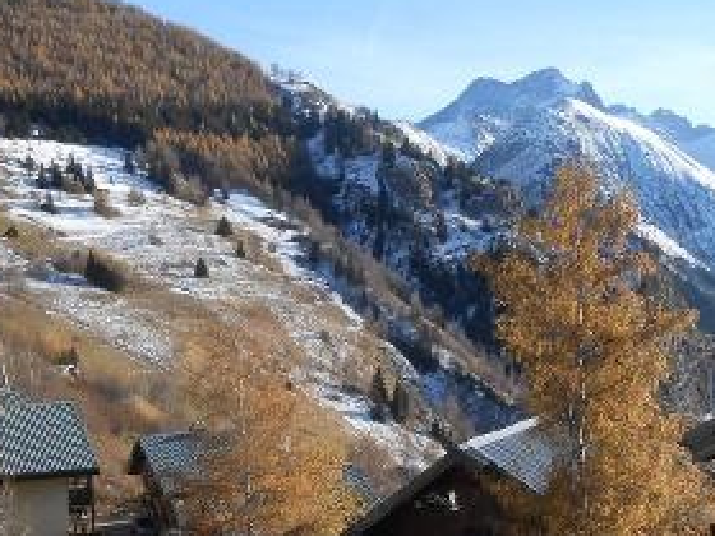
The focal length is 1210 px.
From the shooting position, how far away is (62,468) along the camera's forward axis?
47.9 metres

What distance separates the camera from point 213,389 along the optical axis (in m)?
36.6

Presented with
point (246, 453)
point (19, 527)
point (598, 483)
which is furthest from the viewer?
point (19, 527)

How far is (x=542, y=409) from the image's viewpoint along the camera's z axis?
25270mm

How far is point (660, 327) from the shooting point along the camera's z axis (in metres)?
24.8

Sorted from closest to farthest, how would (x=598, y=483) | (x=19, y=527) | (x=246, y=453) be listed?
1. (x=598, y=483)
2. (x=246, y=453)
3. (x=19, y=527)

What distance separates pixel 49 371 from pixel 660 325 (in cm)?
5598

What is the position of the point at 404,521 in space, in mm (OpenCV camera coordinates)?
(1315, 7050, 33332)

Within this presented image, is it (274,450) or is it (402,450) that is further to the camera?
(402,450)

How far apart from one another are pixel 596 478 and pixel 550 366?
253cm

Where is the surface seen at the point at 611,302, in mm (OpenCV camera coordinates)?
(5323, 725, 25088)

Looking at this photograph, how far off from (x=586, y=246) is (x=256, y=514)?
14911 millimetres

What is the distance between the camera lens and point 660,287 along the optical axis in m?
29.6

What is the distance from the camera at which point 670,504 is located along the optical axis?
24811 millimetres

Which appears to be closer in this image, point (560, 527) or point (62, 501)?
point (560, 527)

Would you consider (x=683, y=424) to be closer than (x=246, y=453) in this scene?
Yes

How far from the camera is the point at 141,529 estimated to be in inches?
2326

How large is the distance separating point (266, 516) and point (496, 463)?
844cm

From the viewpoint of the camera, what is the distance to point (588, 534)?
2482 centimetres

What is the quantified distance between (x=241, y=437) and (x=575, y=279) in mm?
14056

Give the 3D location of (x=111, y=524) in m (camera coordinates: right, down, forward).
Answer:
(-11.98, 12.57, 59.85)

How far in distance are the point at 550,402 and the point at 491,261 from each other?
3203mm

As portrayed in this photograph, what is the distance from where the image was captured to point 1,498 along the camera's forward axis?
37922 millimetres
